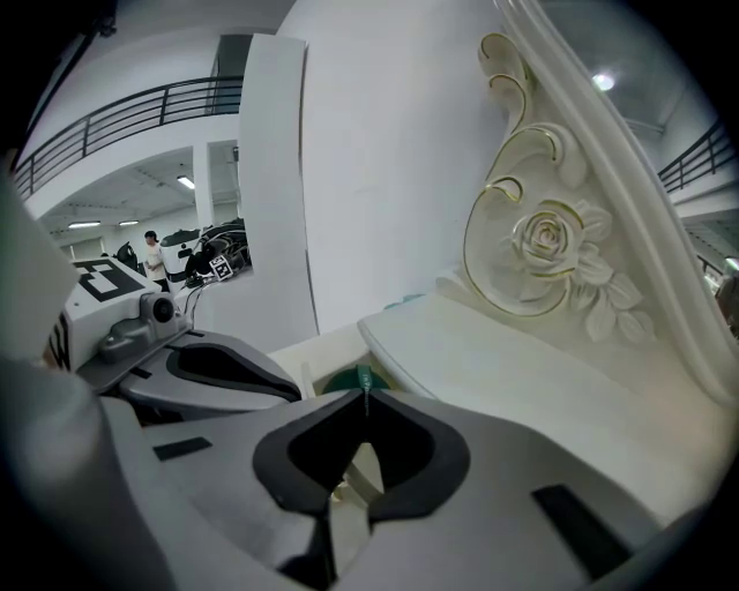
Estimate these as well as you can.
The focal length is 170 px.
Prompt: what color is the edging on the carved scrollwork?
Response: The edging on the carved scrollwork is gold.

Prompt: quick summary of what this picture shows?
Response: A fisheye view over a grey and black gripper beside a white piece with a carved rose and gold trim, with a person and equipment in a large white room behind.

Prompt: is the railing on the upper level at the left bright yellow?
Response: No, that railing is dark.

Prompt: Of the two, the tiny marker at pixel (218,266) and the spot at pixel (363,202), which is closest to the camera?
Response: It's the spot at pixel (363,202).

